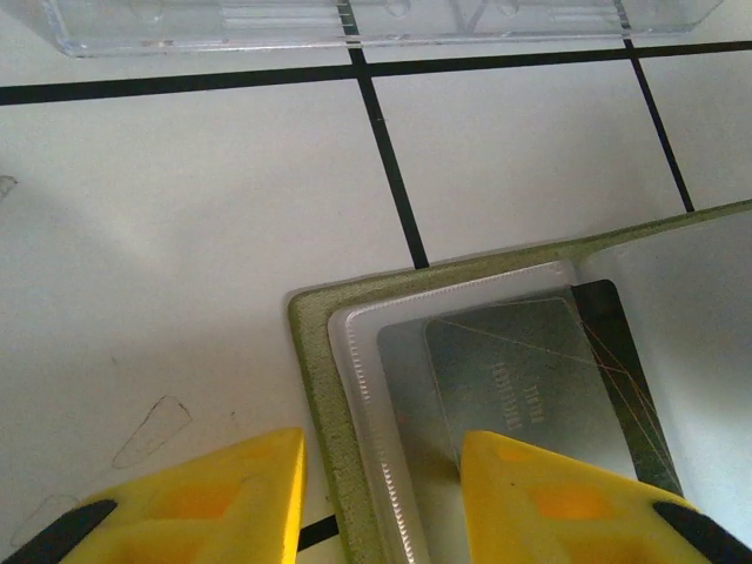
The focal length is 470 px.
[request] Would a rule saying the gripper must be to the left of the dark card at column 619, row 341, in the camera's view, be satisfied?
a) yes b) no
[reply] a) yes
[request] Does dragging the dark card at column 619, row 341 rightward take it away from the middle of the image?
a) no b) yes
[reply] b) yes
